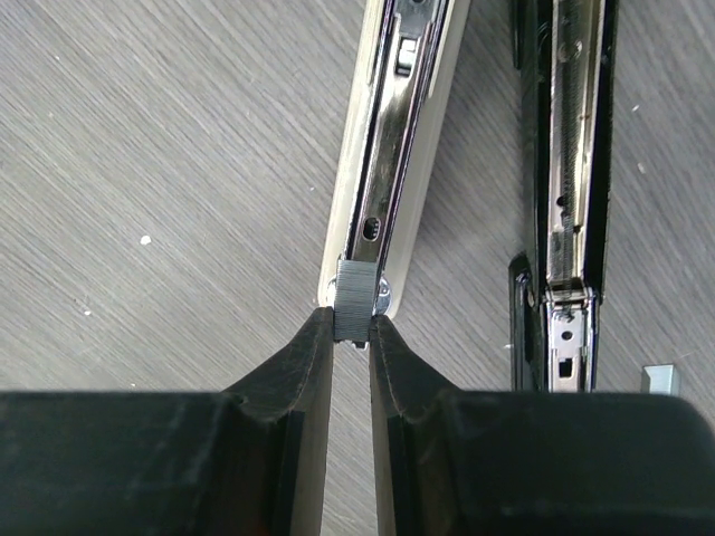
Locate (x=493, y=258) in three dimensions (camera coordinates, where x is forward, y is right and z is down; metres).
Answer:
(0.181, 0.055, -0.004)

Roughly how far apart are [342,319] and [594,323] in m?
0.091

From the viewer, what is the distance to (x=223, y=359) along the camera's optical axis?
0.745 ft

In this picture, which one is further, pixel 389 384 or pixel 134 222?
pixel 134 222

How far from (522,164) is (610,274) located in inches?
2.41

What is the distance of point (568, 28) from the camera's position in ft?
0.392

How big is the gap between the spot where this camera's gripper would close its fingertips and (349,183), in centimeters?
4.8

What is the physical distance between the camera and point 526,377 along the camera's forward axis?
0.196m

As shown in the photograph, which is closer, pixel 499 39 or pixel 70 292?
pixel 499 39

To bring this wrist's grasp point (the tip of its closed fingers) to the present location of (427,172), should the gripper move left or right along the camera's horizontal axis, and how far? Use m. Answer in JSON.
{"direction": "right", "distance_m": 0.028}

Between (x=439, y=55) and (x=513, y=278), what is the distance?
91mm

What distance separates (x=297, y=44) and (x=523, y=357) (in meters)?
0.157

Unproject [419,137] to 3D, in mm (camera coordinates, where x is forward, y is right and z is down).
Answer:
(153, 21, -45)

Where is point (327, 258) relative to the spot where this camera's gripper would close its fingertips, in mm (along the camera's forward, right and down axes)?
(27, -10, -22)

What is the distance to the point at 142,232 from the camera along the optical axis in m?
0.198

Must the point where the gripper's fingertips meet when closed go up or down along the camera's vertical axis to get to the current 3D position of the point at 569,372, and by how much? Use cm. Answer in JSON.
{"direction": "down", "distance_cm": 2.3}

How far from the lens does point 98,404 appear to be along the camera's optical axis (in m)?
0.033

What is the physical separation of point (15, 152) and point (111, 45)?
0.232ft

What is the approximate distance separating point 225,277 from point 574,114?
15.5cm

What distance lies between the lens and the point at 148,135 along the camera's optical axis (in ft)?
0.576

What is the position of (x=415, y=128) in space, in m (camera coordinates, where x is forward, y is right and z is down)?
(0.138, 0.018, -0.044)

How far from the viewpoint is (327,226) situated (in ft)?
0.603

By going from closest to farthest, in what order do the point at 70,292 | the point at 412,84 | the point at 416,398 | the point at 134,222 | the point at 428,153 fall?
the point at 416,398
the point at 412,84
the point at 428,153
the point at 134,222
the point at 70,292

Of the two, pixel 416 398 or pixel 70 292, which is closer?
pixel 416 398

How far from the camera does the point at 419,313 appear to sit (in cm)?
19.8

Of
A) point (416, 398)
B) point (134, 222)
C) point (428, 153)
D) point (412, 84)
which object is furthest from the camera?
point (134, 222)

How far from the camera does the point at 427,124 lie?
0.500ft
